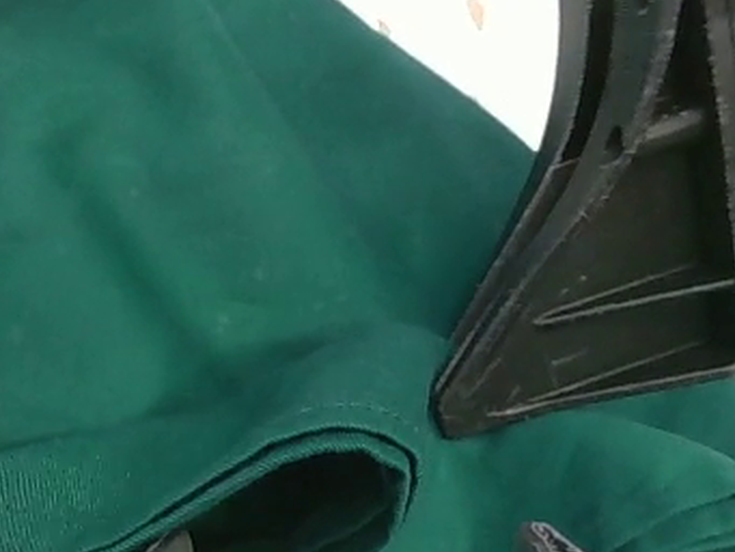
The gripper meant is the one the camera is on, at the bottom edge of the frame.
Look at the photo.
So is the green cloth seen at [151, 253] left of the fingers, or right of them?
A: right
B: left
B
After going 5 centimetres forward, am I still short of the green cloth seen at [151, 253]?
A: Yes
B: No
A
